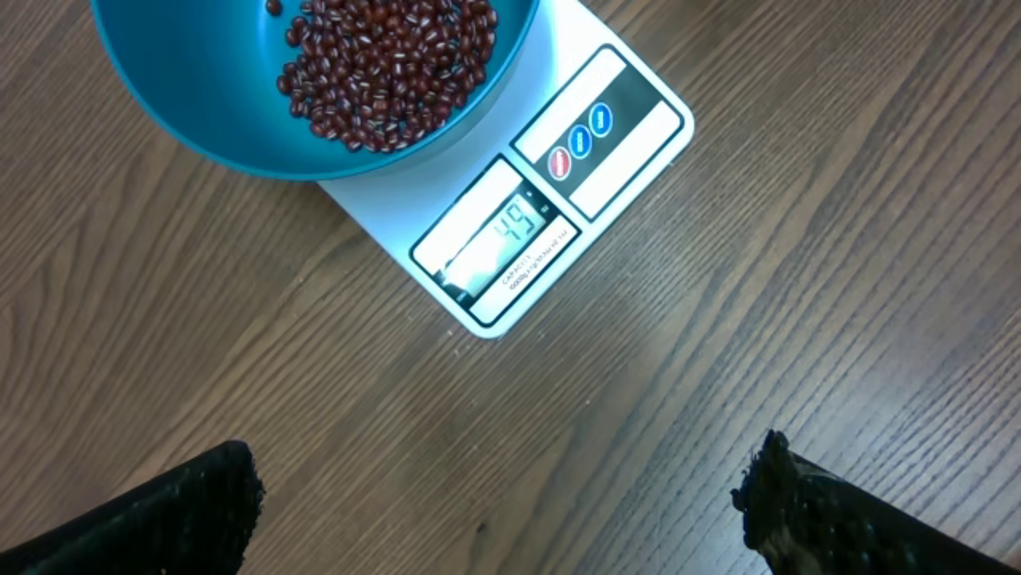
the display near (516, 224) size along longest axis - 0.05 m.
